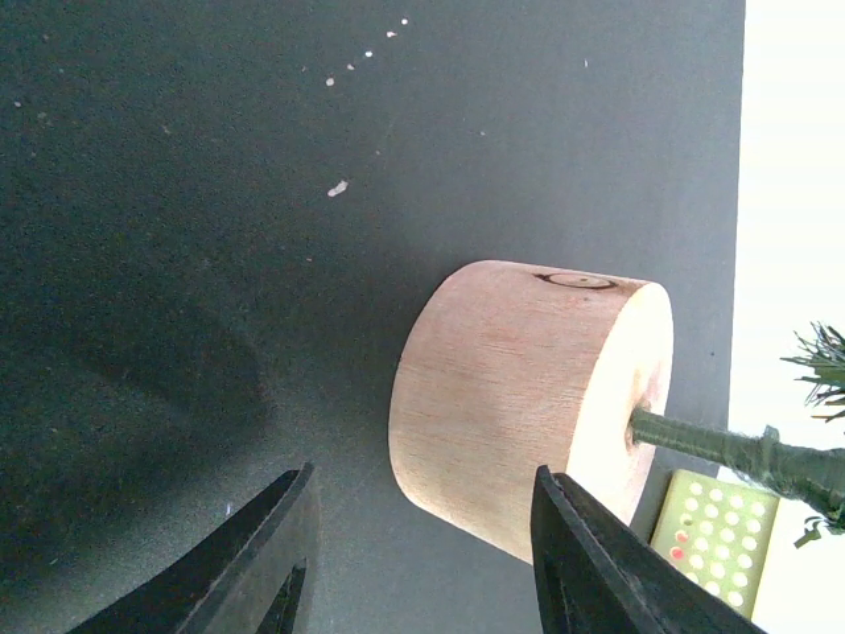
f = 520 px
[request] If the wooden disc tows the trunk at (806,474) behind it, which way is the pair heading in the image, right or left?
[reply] Left
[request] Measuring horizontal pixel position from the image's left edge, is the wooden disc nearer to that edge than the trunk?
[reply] Yes
